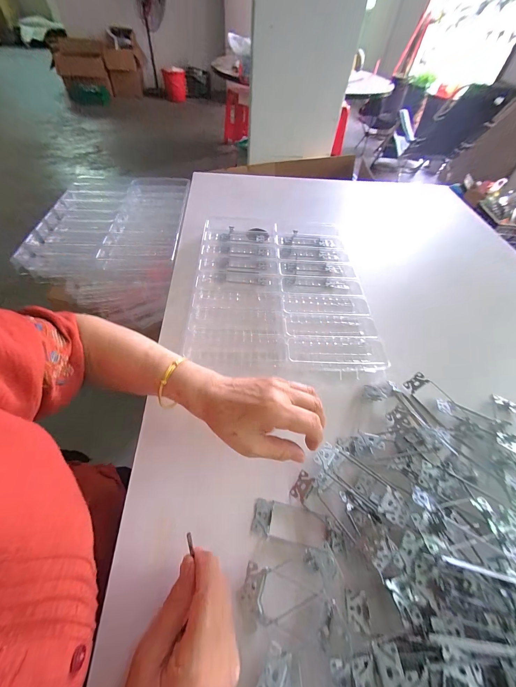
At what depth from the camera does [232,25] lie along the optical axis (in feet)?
5.25

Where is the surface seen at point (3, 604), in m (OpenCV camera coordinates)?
(-0.154, 0.157, 0.155)

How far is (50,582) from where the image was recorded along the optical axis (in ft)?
0.57

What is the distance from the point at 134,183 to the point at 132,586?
0.93 metres

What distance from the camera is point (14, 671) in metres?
0.15

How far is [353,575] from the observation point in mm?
282

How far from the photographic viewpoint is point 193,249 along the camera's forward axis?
0.65m

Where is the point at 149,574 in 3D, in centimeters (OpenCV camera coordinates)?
(-11.8, 25.2, 27.9)

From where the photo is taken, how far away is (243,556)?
29.1 centimetres

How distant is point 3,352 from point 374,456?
426 mm

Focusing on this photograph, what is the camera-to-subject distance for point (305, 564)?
27.8cm

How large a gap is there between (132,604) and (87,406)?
0.41 m

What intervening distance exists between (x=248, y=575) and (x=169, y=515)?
0.11 metres

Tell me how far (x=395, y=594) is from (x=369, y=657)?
5.5 cm

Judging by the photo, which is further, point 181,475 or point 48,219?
point 48,219

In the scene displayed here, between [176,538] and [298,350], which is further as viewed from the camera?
[298,350]

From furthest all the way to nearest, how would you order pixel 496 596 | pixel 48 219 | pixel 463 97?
pixel 463 97 > pixel 48 219 > pixel 496 596

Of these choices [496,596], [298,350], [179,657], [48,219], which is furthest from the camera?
[48,219]

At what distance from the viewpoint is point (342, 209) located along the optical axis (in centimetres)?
88.0

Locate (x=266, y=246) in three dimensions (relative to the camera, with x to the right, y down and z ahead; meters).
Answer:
(0.020, -0.230, 0.607)

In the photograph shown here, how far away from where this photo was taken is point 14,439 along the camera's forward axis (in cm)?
20.4

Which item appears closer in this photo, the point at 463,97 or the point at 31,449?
the point at 31,449

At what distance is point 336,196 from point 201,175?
0.45m
